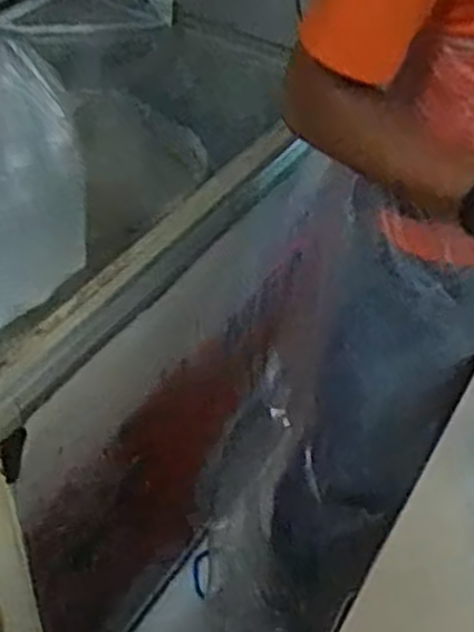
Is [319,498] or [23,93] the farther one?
[319,498]

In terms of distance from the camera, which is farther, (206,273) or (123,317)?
(206,273)

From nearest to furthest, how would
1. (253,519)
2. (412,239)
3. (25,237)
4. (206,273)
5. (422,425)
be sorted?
(25,237) → (412,239) → (422,425) → (206,273) → (253,519)

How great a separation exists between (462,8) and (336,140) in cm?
17.2

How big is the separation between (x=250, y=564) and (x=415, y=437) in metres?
0.535

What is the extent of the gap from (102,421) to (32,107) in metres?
0.377

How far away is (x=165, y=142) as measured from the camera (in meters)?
1.441

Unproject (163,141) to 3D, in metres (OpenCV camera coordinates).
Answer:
(-0.129, -0.302, 1.440)

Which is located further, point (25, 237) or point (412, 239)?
point (412, 239)

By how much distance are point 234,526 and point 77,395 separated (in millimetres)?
689

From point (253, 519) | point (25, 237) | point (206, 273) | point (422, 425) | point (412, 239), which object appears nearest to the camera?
point (25, 237)

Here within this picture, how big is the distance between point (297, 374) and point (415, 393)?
0.801ft

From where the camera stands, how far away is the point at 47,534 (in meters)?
1.020

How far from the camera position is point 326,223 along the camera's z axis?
44.34 inches

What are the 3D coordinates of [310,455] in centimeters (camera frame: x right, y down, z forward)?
(11.8, 22.3, 131.2)

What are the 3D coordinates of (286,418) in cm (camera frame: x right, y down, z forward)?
(8.0, 16.8, 134.1)

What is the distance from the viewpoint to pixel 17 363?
85.6 cm

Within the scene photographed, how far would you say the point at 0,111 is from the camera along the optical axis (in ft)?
2.834

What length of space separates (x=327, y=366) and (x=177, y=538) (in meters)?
0.567

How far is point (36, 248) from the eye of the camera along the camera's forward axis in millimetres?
863

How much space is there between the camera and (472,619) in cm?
81.7

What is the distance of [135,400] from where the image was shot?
106.9cm

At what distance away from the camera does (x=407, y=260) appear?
3.143ft
